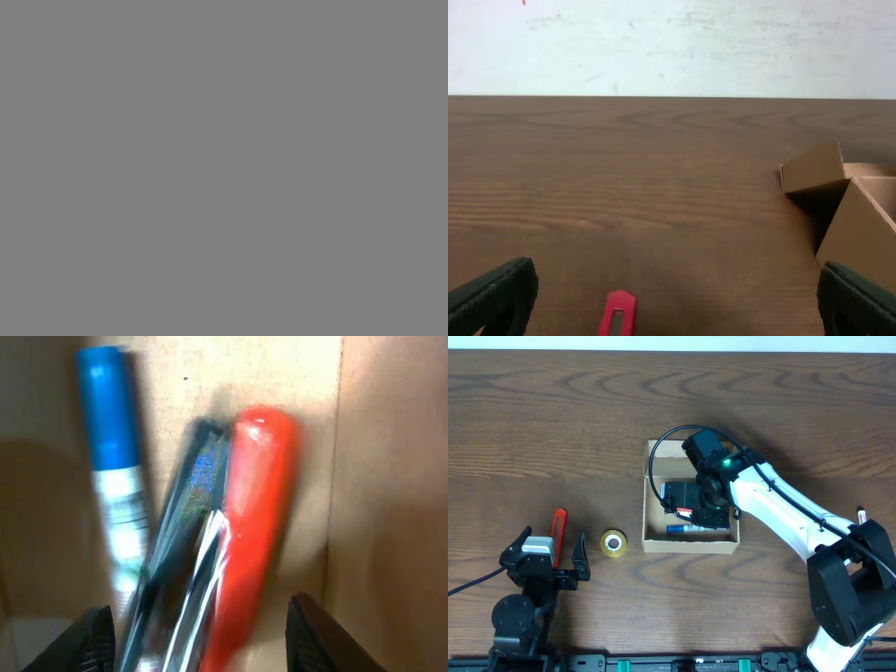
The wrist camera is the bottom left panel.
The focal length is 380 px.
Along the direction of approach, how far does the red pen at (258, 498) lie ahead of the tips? About 4.1 centimetres, forward only.
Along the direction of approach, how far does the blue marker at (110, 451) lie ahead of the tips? About 4.5 centimetres, forward only.
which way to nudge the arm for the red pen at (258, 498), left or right Right, as far as I can tell.
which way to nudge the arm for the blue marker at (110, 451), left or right I'm going with left.
